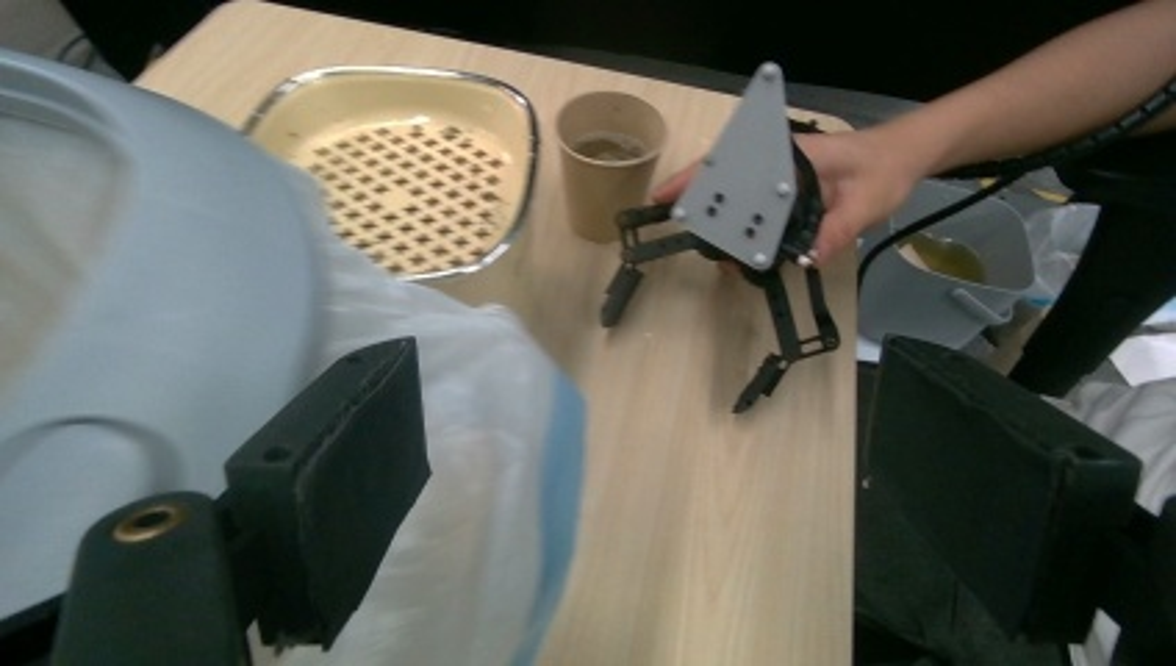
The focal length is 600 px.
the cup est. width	2 inches.
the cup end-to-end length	4 inches.
